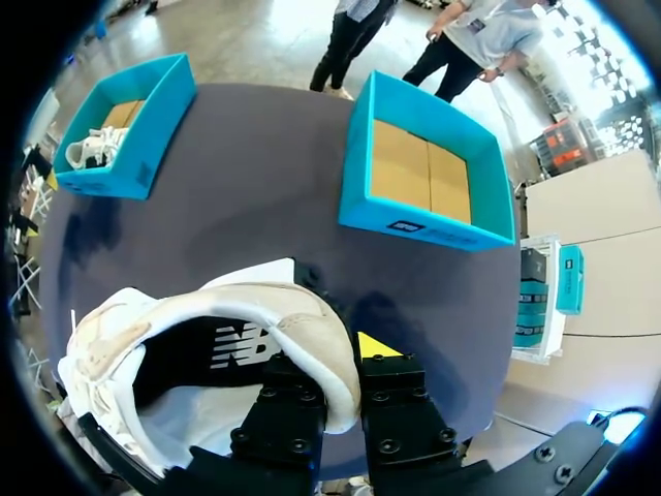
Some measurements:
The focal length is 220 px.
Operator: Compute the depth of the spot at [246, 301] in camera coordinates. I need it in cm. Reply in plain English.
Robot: The distance from the camera to the spot at [246, 301] is 8.1 centimetres.
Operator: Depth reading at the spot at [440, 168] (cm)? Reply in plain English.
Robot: The camera sees the spot at [440, 168] at a depth of 49.5 centimetres.
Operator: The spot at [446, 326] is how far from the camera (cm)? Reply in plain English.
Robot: Looking through the camera, the spot at [446, 326] is about 45.9 centimetres away.
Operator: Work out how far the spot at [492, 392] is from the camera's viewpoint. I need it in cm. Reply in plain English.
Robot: The camera's distance to the spot at [492, 392] comes out to 50.5 centimetres.
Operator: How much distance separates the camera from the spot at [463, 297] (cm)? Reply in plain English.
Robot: Judging by eye, the spot at [463, 297] is 48.2 centimetres from the camera.
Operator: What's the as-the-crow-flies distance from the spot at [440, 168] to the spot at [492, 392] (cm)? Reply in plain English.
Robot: The spot at [492, 392] lies at a distance from the spot at [440, 168] of about 74.1 centimetres.
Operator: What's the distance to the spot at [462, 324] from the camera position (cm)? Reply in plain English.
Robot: From where the picture was taken, the spot at [462, 324] is about 47.5 centimetres away.
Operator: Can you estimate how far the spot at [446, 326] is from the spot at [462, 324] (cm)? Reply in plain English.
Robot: The vector from the spot at [462, 324] to the spot at [446, 326] has a length of 5.8 centimetres.
